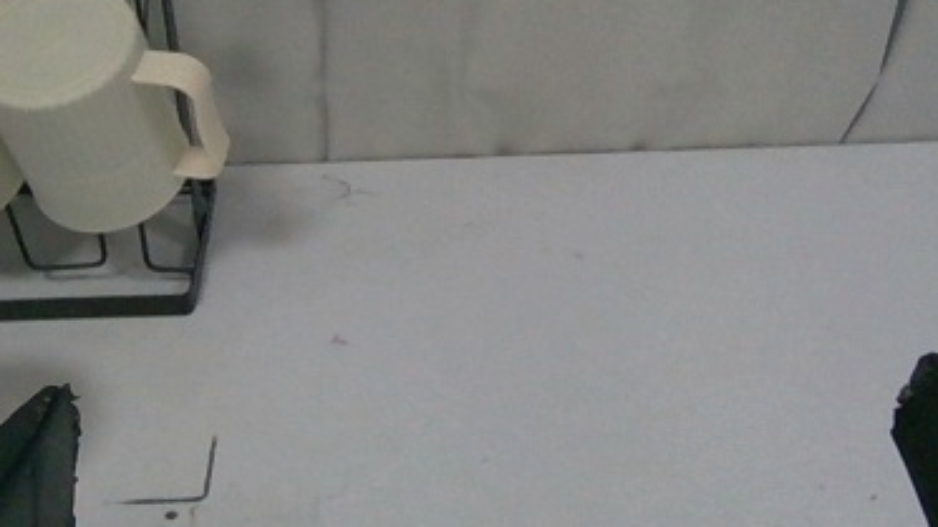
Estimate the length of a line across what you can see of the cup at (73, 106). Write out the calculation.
Real size ≈ 8.3 cm
Edges: (5, 144), (173, 53)
Apparent size = sqrt((173 - 5)^2 + (144 - 53)^2) = 191 px
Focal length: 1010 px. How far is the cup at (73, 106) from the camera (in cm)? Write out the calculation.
Distance = focal length * real size / apparent size = 1010 * 8.3 / 191 = 43.9 cm
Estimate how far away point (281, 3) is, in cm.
57.2
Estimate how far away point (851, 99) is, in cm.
62.4
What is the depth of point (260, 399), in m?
0.467
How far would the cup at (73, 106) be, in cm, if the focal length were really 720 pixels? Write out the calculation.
Distance = focal length * real size / apparent size = 720 * 8.3 / 191 = 31.3 cm
